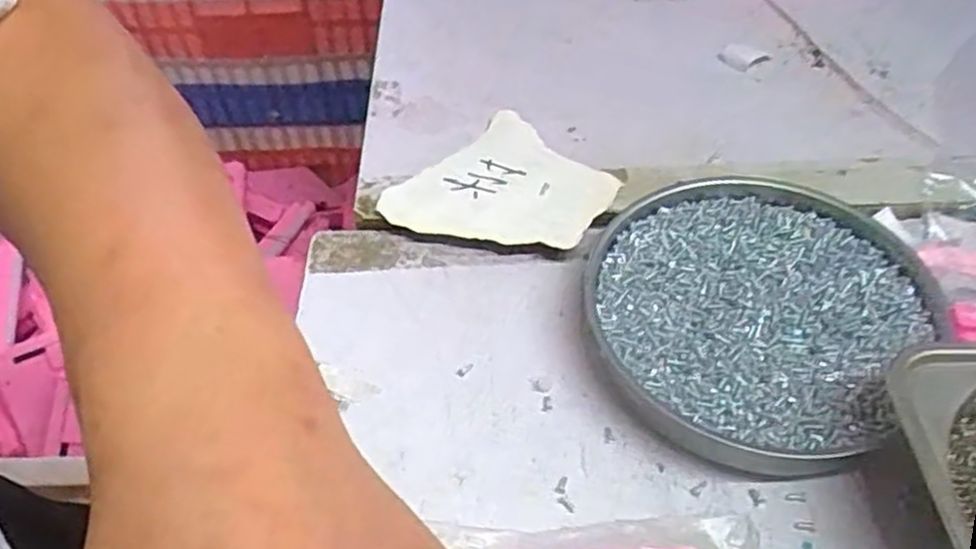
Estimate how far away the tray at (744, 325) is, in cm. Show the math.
Edges: (589, 325), (952, 327)
True size ≈ 15.0 cm
Apparent size = √((952 - 589)² + (327 - 325)²) = 363 px
Focal length ≈ 760 px
Depth = focal length × true size / apparent size = 760 × 15.0 / 363 = 31.4 cm
